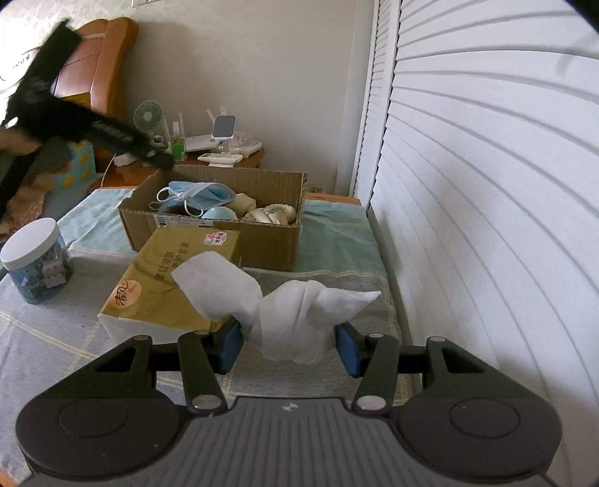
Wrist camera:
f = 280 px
Measured from the camera, the white tissue at column 292, row 311 is 119 mm away.
Of the tissue pack at column 164, row 281 and the cardboard box at column 269, row 239, nearest the camera position is the tissue pack.
Between the white tissue at column 292, row 311 and the tissue pack at column 164, row 281, the distance is 135 mm.
The depth of the blue face mask at column 200, row 193 is 325 mm.
Measured in 3D, the distance from the cardboard box at column 269, row 239 to the spot at pixel column 485, row 156 is 220 mm.
The actual distance between the spot at pixel column 228, row 426 and the blue face mask at column 200, row 193 is close to 315 mm.
